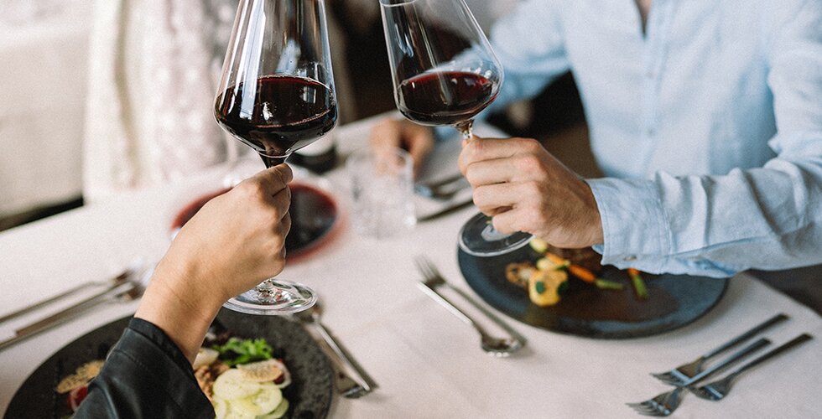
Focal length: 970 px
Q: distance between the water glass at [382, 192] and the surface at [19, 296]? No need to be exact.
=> roughly 0.43 metres
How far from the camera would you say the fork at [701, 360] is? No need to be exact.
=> roughly 0.89 metres
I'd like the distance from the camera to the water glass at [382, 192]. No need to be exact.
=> roughly 1.20 metres
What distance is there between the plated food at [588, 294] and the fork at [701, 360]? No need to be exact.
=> roughly 0.13 metres
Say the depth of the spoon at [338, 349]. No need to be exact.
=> roughly 0.94 metres
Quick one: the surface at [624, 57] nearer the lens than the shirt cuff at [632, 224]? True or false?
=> false
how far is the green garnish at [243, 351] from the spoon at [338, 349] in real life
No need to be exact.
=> roughly 0.09 metres
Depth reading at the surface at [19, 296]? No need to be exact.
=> roughly 1.05 metres
